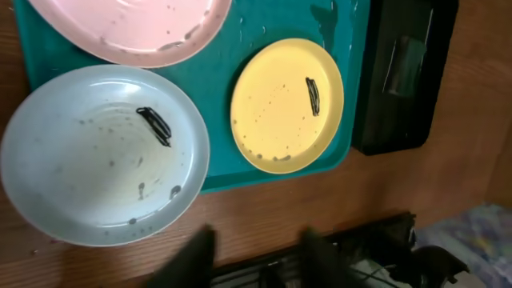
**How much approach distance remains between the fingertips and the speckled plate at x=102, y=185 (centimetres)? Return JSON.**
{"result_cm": 15.4}

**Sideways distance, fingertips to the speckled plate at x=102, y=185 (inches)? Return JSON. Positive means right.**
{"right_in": -6.4}

